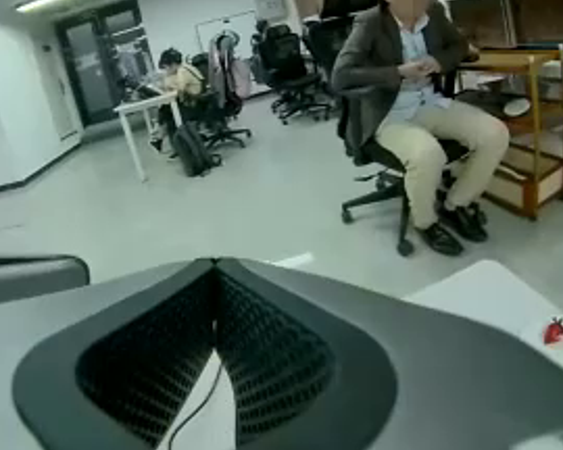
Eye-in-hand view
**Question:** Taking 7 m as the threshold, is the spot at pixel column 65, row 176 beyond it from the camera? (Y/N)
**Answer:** N

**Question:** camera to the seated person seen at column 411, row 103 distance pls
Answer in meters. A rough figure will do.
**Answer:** Somewhere near 1.2 m.

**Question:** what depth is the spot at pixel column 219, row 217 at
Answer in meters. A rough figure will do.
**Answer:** 2.0 m from the camera.

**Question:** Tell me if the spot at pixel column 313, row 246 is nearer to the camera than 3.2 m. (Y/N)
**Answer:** Y

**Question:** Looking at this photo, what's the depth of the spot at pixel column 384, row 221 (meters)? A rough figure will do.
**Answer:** Close to 1.6 m.

